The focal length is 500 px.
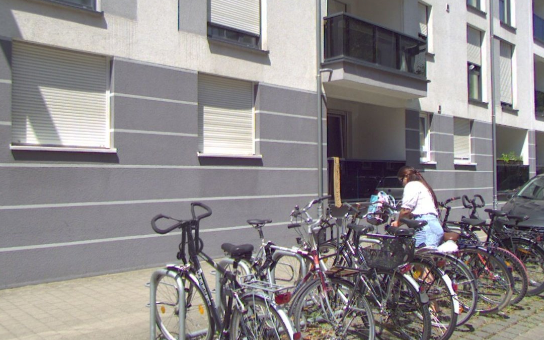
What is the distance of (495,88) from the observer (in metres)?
16.7

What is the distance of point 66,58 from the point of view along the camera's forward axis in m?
6.67

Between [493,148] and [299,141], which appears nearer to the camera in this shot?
[299,141]

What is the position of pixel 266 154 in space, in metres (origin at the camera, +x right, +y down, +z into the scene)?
(-0.11, -0.27, 9.24)

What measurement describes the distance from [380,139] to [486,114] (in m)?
4.95

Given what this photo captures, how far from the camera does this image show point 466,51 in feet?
50.3

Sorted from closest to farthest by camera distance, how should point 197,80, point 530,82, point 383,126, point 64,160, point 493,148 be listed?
point 64,160
point 197,80
point 383,126
point 493,148
point 530,82

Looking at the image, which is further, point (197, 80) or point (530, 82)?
point (530, 82)

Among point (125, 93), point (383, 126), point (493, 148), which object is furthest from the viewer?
point (493, 148)

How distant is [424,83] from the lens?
12406 millimetres

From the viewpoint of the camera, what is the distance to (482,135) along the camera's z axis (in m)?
16.1

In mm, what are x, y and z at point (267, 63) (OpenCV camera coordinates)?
(-93, -1913, 9286)

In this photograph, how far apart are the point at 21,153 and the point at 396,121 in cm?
947

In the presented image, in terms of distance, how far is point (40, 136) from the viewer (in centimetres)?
640

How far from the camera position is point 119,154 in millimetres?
7041

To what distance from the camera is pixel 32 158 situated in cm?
617

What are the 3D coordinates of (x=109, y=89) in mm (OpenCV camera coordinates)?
(-2383, -1124, 7116)

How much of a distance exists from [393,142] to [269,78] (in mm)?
4975

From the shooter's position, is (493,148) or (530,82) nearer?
(493,148)

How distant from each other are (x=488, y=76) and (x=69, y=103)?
13.9 metres

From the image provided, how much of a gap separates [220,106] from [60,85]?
2868 millimetres

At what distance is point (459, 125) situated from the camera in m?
15.3

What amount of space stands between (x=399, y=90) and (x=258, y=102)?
14.0ft
